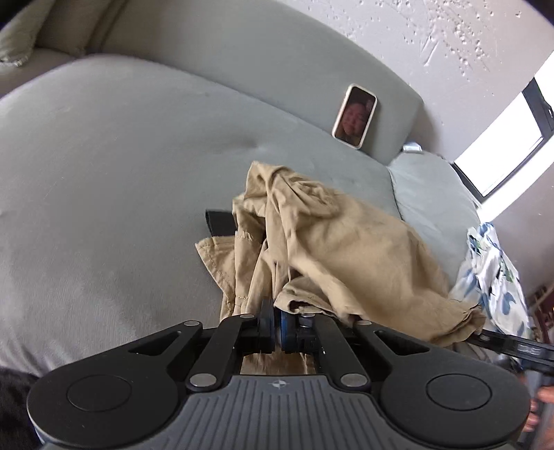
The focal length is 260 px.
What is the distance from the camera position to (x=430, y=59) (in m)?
0.59

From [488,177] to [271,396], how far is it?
1557 mm

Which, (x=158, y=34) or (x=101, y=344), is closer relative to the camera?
(x=101, y=344)

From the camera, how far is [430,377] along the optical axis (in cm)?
5.4

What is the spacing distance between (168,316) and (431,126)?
102.4cm

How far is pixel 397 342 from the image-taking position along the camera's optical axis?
7.8 cm

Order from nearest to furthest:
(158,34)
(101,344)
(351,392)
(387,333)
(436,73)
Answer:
(351,392) < (387,333) < (101,344) < (158,34) < (436,73)

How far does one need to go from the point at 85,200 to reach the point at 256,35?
1.770 feet

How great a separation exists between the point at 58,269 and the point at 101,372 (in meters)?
0.16

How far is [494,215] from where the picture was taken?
1068 mm

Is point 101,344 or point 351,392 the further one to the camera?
point 101,344

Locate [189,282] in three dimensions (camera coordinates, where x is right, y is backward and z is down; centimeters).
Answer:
(-7.3, -20.7, 3.3)

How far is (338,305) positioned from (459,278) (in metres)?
0.45

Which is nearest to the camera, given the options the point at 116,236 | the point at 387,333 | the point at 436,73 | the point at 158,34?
the point at 387,333

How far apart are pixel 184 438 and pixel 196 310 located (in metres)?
0.16

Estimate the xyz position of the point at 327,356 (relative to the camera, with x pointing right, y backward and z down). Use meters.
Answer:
(0.015, -0.071, 0.034)

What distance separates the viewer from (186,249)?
0.738ft

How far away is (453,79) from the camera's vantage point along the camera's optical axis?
0.62 metres

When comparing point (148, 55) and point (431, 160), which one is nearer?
point (148, 55)

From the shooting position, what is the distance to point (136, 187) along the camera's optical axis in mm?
236

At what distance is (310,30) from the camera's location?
0.47 meters

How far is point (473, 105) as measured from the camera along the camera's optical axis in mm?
674

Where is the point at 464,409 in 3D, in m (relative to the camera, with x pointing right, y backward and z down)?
(0.045, -0.040, 0.040)
